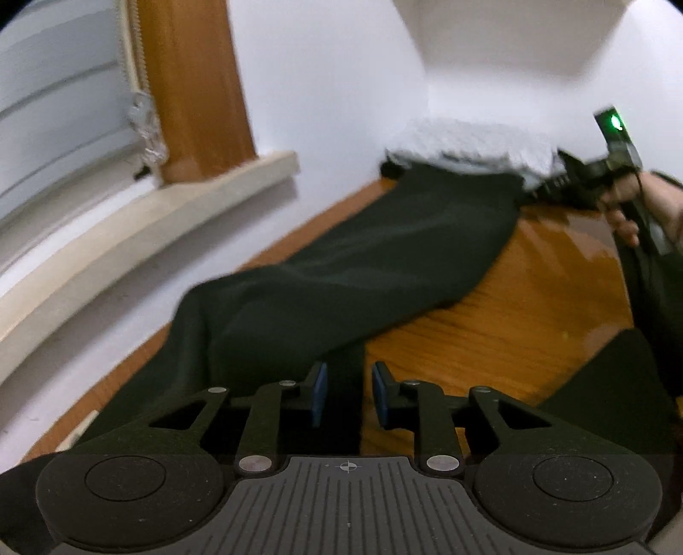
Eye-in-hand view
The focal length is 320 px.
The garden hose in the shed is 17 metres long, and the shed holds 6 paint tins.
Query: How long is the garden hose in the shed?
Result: 17 metres
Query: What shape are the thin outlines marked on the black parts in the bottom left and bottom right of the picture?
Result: Oval, nearly round
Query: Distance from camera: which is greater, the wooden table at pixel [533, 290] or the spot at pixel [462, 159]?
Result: the spot at pixel [462, 159]
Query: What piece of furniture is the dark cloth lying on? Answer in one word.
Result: Table
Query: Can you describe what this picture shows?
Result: A black gripper points at a dark cloth spread across a wooden table beside a white wall, while a hand on the right holds a black device with a green light.
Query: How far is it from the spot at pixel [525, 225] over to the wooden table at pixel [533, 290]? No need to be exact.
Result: 0.14 m
